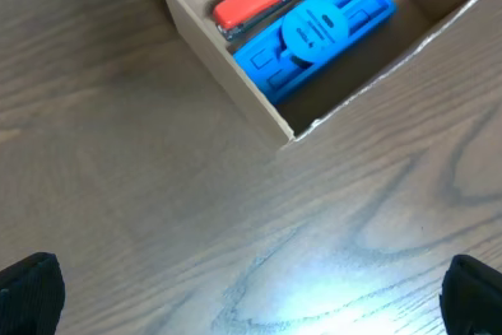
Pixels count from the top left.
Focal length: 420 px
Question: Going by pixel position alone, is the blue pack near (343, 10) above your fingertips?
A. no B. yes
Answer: B

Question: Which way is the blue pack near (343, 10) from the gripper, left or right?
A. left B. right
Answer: B

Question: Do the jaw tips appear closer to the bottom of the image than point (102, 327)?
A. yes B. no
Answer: B

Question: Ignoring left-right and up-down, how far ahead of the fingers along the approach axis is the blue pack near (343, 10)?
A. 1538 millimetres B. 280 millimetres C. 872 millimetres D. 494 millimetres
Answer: B

